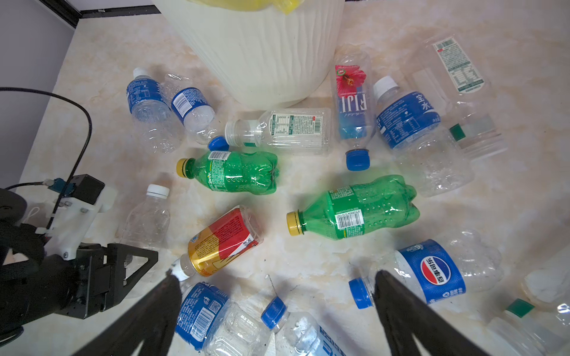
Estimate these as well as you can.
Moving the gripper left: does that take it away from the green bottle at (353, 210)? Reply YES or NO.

YES

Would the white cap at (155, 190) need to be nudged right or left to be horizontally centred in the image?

Right

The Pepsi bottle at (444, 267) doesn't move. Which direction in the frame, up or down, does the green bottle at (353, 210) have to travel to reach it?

Down

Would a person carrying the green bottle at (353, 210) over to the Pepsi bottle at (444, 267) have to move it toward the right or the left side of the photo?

Right

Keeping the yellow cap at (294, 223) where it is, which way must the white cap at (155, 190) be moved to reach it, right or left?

Right

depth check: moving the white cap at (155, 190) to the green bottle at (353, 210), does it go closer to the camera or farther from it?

Closer

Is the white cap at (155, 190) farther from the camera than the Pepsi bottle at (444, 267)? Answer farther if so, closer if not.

Farther

